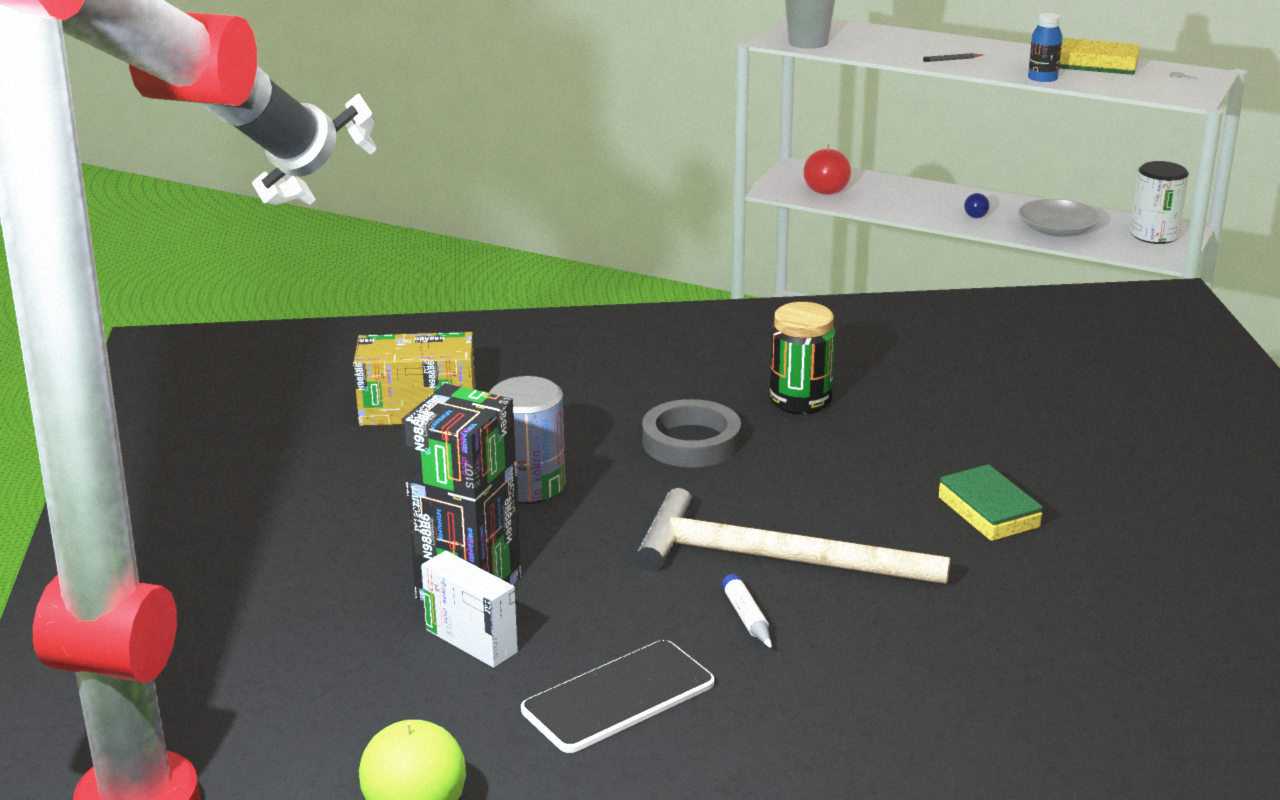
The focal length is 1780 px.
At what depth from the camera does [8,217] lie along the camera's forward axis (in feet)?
3.734

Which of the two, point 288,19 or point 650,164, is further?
point 288,19

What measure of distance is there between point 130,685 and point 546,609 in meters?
0.436

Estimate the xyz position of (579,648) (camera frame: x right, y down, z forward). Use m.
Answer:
(-0.053, 0.220, 1.576)

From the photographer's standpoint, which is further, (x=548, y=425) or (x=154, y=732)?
(x=548, y=425)

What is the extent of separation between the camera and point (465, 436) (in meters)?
1.529

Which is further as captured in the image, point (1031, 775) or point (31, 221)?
point (1031, 775)

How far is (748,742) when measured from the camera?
1.461 metres

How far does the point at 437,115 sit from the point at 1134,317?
271.6 cm

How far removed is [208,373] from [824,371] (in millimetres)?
703

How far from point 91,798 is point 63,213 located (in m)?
0.476

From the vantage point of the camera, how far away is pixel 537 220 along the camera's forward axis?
455.5 centimetres

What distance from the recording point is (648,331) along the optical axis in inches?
83.84

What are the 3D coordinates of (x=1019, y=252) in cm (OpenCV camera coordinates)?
(85.1, -33.1, 400.1)

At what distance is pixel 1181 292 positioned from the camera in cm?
221.6

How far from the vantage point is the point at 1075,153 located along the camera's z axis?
384.3 centimetres

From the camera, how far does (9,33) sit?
42.56 inches
